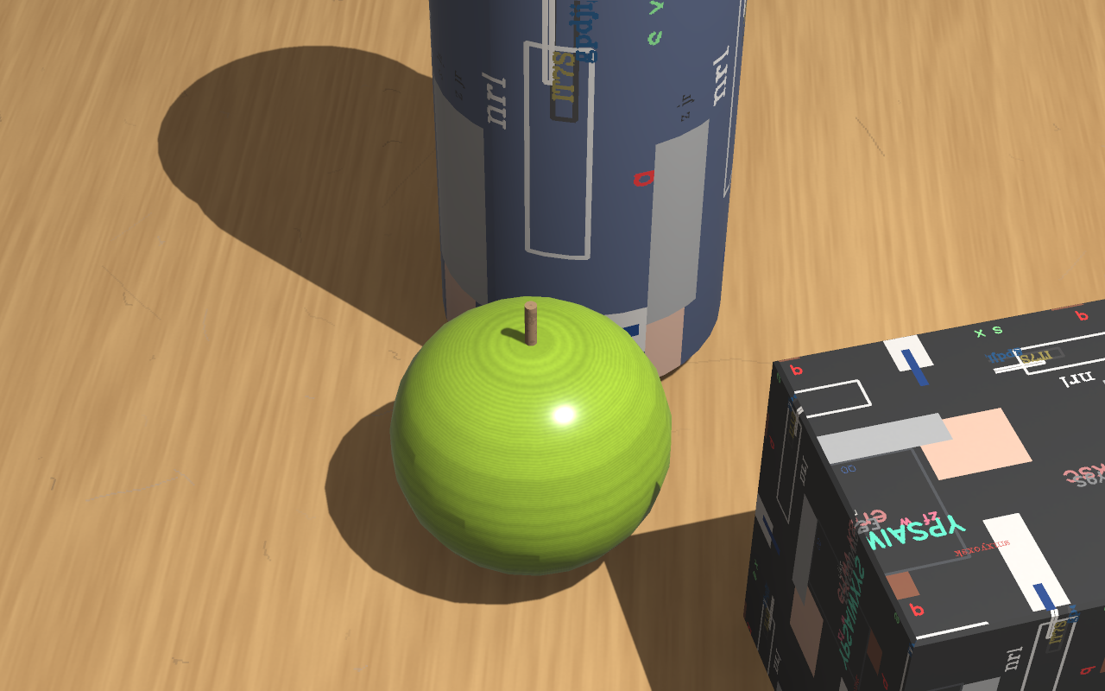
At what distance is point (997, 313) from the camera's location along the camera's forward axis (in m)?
0.487

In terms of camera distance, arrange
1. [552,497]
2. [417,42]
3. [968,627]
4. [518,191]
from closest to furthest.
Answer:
[968,627] < [552,497] < [518,191] < [417,42]

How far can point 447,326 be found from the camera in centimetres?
41.3

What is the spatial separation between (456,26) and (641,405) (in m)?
0.087

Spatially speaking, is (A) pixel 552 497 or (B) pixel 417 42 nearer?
(A) pixel 552 497

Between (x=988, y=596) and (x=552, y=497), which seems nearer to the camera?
(x=988, y=596)

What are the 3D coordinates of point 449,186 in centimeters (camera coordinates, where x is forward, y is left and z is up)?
(43.9, 2.3, 3.6)

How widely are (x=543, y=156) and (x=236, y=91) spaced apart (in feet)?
0.549

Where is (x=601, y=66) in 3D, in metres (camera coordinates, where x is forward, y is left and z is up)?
(0.393, -0.010, 0.056)

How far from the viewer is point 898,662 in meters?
0.326

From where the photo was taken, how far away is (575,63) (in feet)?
1.288

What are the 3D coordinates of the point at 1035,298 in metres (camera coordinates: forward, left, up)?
(0.491, -0.121, 0.012)

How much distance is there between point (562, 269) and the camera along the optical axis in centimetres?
43.2

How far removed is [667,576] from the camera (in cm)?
42.6

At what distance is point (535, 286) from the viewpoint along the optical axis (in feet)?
1.434

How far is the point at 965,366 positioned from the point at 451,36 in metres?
0.126

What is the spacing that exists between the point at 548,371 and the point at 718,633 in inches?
2.74

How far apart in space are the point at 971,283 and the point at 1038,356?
13.2 cm

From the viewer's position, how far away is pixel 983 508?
33.8 centimetres

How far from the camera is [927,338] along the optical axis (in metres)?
0.368

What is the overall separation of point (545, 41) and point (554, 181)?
0.036 meters

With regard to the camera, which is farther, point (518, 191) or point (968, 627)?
point (518, 191)

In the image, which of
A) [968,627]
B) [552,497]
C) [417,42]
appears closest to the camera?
[968,627]
